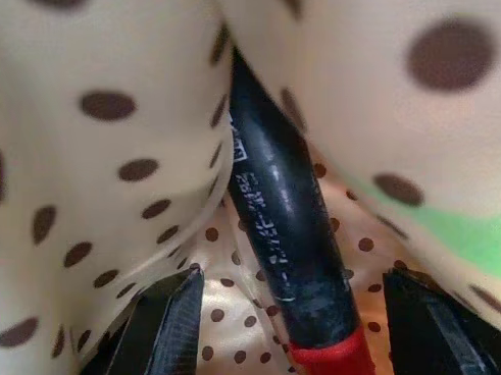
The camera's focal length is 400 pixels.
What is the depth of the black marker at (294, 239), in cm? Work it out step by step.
True size ≈ 2.0 cm
Edge pixels: (255, 252), (331, 228)
Apparent size = √((331 - 255)² + (252 - 228)²) = 80 px
Depth = focal length × true size / apparent size = 400 × 2.0 / 80 = 10.0 cm
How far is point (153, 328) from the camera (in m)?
0.073
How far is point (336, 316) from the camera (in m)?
0.103
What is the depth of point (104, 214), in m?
0.065
